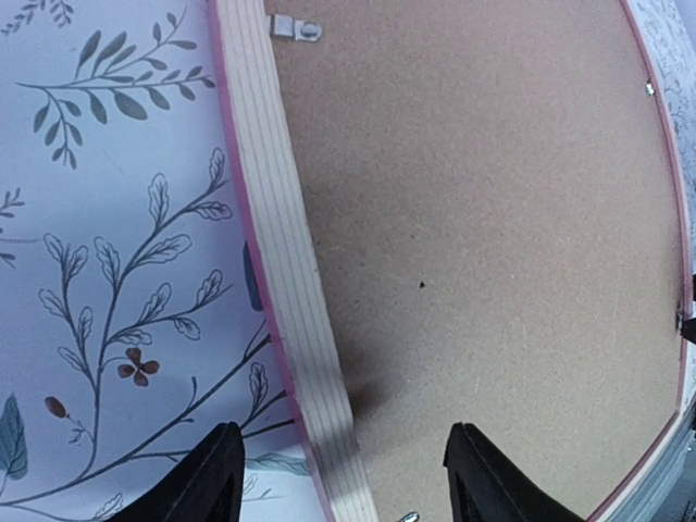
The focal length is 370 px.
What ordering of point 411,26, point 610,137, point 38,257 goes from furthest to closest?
point 610,137, point 411,26, point 38,257

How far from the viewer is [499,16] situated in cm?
12.8

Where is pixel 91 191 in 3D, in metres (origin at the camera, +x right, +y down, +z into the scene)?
(-0.074, -0.019, 0.091)

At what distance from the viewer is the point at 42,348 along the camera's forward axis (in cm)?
8.4

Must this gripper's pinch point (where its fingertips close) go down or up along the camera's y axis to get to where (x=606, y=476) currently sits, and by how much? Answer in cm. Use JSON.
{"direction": "down", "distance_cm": 9.7}

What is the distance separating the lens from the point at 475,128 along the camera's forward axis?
0.397 feet

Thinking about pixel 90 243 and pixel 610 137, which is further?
pixel 610 137

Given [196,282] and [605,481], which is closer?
[196,282]

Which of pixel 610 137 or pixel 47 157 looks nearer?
pixel 47 157

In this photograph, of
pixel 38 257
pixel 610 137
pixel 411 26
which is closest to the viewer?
pixel 38 257

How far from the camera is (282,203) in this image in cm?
9.2

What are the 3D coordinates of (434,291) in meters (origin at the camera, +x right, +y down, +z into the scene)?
(0.029, 0.011, 0.116)

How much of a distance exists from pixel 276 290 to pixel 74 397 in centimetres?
7.4

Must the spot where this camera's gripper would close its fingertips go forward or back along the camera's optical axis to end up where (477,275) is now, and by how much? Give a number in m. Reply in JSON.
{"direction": "forward", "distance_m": 0.028}

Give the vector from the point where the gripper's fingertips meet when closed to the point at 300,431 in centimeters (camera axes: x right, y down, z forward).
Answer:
(-1.5, 0.7, 2.1)

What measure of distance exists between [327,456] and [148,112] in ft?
0.384

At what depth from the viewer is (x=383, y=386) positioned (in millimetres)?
110

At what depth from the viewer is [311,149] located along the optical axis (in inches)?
3.93

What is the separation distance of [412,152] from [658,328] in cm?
23.0

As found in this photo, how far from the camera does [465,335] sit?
4.75 inches

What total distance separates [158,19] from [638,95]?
0.945 feet

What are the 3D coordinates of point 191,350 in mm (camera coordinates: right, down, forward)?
(-46, 28, 102)

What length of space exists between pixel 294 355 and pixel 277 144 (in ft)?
0.180

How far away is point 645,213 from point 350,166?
203 mm

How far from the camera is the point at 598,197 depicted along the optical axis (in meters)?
0.154

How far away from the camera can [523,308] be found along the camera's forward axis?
13.1cm

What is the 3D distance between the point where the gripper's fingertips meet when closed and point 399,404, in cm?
2.6
